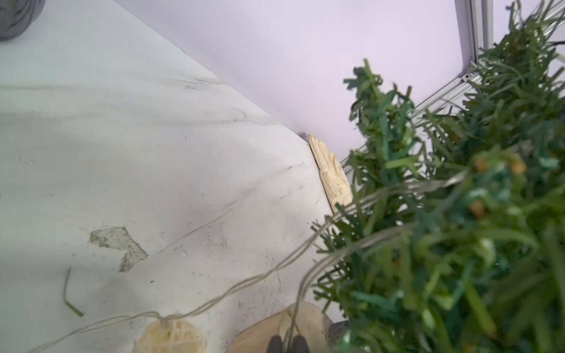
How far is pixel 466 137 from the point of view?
10.4 centimetres

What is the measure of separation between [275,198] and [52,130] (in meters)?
0.23

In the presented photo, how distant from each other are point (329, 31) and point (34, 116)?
1.373 ft

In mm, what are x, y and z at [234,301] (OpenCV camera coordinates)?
(-37, 93, 221)

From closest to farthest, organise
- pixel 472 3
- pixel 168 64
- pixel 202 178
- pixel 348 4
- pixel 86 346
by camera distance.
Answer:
1. pixel 86 346
2. pixel 202 178
3. pixel 168 64
4. pixel 348 4
5. pixel 472 3

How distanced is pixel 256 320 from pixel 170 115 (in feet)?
0.66

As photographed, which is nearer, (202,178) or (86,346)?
(86,346)

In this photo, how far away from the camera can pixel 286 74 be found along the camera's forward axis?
51.2 cm

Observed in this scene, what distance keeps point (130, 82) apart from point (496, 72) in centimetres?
27.7

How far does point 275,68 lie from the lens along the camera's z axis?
495 millimetres

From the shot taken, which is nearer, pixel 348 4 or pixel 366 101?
pixel 366 101

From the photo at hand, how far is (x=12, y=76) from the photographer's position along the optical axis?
0.605 ft

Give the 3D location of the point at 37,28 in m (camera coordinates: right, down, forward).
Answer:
(-0.180, -0.102, 0.221)

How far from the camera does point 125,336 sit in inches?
5.88

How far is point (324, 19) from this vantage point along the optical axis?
457 millimetres

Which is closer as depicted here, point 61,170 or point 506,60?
point 506,60

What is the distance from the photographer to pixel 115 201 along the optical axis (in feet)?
0.62

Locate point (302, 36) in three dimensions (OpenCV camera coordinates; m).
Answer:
(0.034, -0.210, 0.467)

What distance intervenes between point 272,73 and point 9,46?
0.36 metres

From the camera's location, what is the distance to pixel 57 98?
7.91 inches

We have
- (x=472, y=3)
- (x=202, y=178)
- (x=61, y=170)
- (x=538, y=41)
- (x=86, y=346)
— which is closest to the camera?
(x=538, y=41)

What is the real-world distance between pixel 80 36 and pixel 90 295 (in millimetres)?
210

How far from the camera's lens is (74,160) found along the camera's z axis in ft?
0.60
